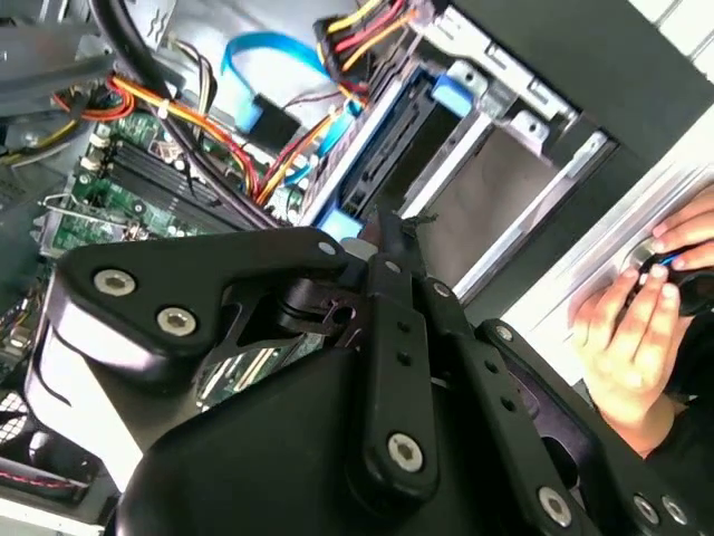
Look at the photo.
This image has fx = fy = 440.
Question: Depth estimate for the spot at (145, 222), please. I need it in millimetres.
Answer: 360 mm.

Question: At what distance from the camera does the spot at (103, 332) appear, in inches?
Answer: 2.6 in.

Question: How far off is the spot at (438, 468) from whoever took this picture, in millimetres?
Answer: 65 mm.

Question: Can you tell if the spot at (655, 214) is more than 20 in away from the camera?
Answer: Nope.

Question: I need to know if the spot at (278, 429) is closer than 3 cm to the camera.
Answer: Nope.

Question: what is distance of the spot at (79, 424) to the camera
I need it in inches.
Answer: 3.1 in.

